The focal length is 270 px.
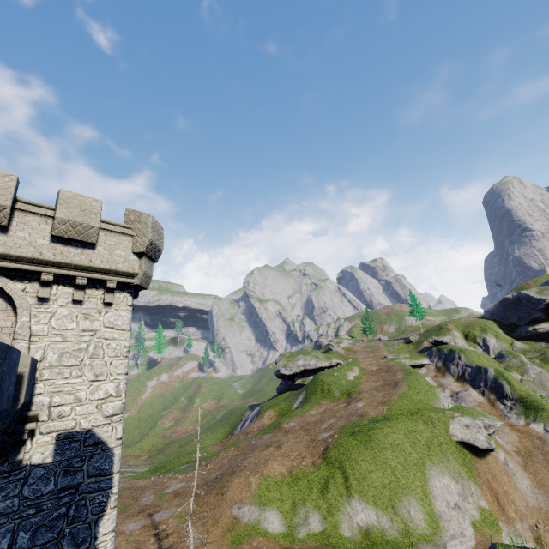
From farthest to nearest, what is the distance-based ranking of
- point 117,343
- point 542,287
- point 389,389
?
point 542,287 > point 389,389 > point 117,343

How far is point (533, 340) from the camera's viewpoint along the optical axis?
168 ft

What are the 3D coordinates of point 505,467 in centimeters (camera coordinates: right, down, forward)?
(1944, 1619, 2308)

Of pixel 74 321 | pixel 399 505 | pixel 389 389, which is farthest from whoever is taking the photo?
pixel 389 389

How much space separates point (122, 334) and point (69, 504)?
5.42 m

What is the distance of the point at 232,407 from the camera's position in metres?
75.1

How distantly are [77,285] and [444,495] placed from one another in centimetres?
2864

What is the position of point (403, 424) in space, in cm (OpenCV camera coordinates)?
(1182, 1371, 2514)

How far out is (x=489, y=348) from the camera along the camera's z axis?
49.9 m

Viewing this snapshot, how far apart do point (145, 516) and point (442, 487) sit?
76.8ft

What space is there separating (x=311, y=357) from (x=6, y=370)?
52.8 meters

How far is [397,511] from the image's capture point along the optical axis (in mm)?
20250

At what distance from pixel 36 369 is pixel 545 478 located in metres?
36.2

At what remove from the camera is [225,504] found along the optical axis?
21.4 meters

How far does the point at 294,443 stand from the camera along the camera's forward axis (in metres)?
28.0

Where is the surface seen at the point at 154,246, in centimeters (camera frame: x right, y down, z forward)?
(-540, -126, 1238)

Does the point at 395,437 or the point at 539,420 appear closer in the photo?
the point at 395,437

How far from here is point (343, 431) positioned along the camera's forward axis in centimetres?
2683

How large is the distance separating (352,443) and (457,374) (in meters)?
26.9

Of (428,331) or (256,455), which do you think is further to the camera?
(428,331)

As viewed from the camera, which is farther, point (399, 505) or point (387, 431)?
point (387, 431)

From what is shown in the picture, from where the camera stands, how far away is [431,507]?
20.5 metres

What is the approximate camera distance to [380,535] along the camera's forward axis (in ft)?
62.5
